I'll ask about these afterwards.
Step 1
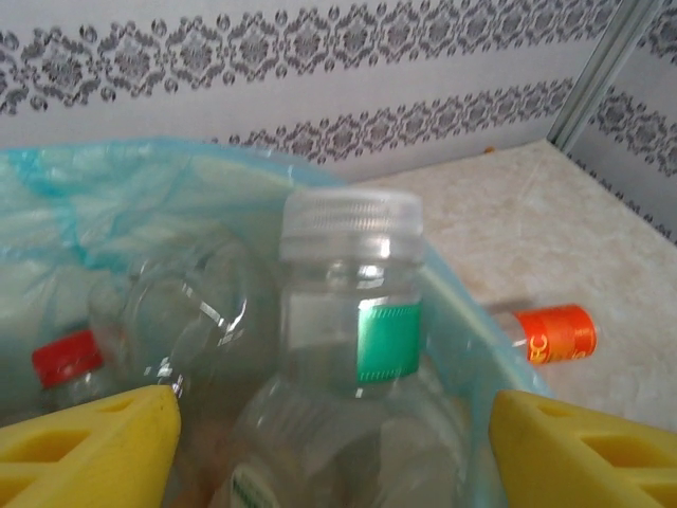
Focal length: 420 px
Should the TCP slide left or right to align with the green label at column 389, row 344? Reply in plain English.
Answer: Confirmed: right.
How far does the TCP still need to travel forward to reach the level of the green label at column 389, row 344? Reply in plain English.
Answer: Approx. 0.7 inches.
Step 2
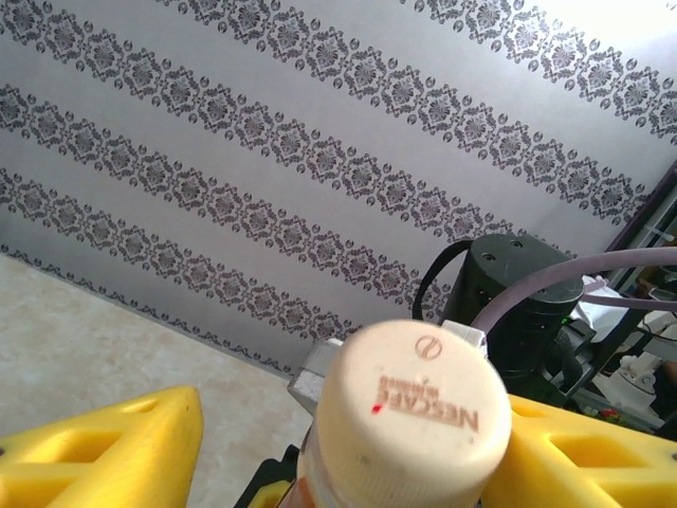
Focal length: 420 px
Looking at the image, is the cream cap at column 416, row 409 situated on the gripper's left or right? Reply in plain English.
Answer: Right for the cream cap at column 416, row 409.
